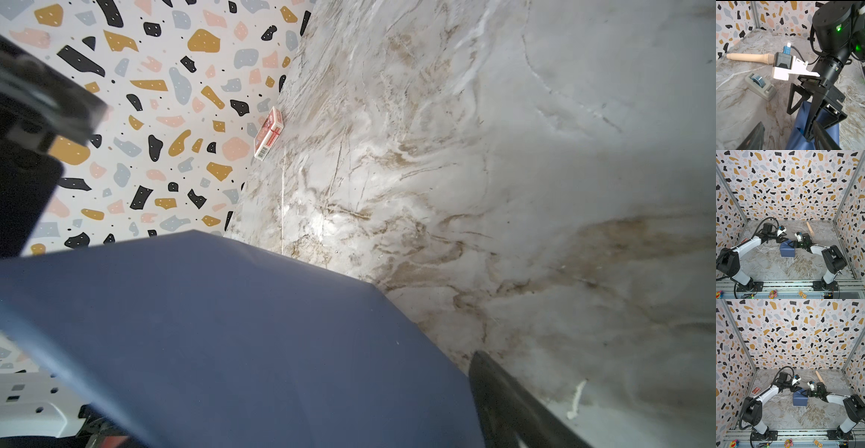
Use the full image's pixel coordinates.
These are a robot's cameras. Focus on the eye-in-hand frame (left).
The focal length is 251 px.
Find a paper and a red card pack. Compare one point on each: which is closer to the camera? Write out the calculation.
Paper: pixel (232, 341), depth ≈ 7.2 cm
Red card pack: pixel (269, 133), depth ≈ 49.6 cm
Depths: 7.2 < 49.6
Answer: paper
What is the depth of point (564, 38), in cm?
16.3
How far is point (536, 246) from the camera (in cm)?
14.5
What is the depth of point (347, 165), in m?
0.304
